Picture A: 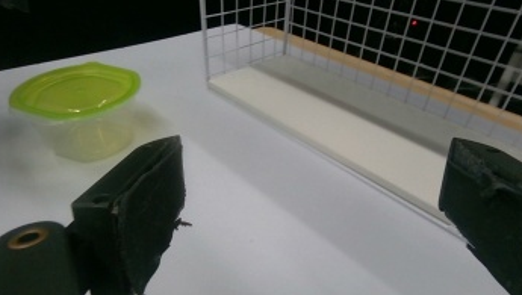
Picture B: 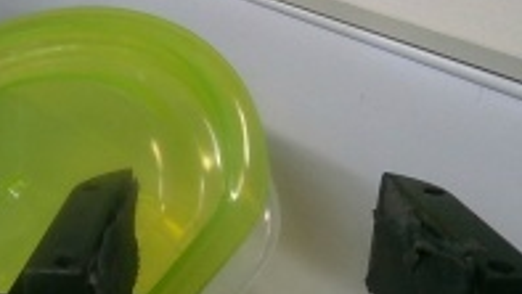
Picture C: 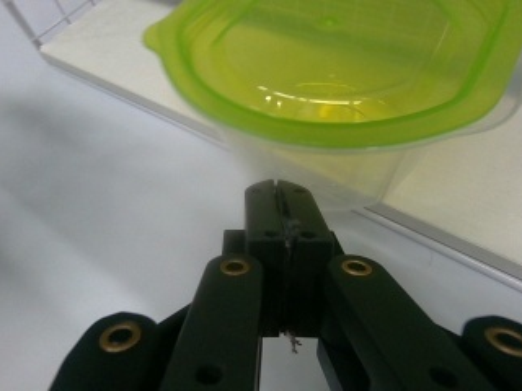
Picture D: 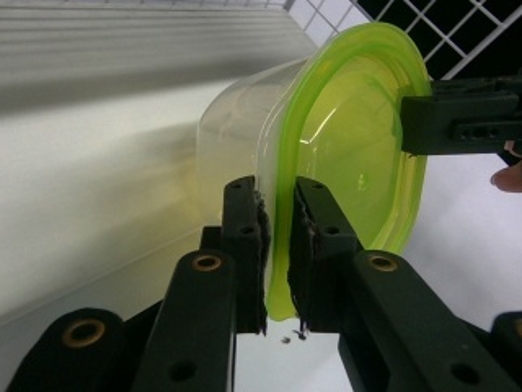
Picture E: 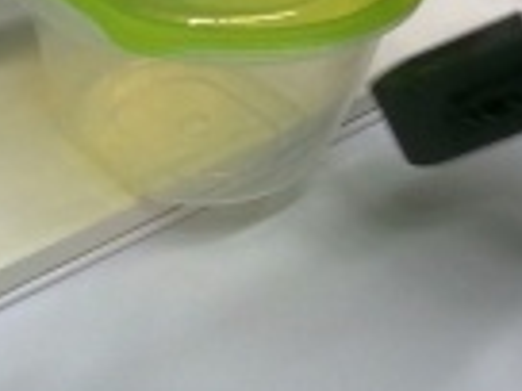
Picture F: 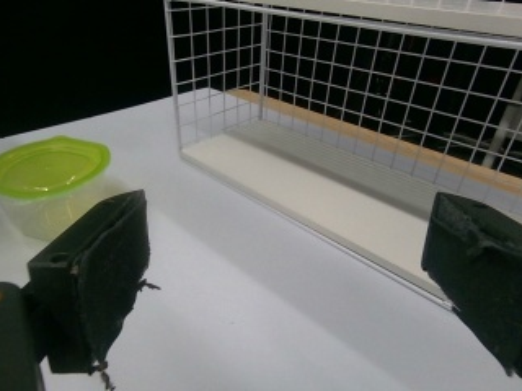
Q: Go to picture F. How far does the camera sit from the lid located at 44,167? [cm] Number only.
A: 30.7
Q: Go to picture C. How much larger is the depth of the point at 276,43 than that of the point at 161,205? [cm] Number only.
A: 3.1
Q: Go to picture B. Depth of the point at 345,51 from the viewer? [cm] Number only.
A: 21.2
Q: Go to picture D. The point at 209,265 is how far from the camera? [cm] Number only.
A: 7.0
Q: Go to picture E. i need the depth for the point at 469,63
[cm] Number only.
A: 18.5
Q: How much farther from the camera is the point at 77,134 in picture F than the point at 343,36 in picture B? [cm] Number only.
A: 28.9
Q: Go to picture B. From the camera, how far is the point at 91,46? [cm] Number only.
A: 13.2
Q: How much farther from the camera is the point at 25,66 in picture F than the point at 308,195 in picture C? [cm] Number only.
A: 55.3
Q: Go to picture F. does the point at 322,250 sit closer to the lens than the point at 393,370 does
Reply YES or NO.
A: NO
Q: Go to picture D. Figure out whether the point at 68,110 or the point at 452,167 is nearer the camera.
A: point at 68,110
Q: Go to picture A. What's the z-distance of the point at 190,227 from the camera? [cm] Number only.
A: 26.4
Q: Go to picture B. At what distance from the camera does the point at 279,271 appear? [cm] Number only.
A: 16.3
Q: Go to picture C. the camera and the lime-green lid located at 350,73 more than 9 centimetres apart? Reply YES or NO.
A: YES
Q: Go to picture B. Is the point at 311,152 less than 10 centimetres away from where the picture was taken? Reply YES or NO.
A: NO
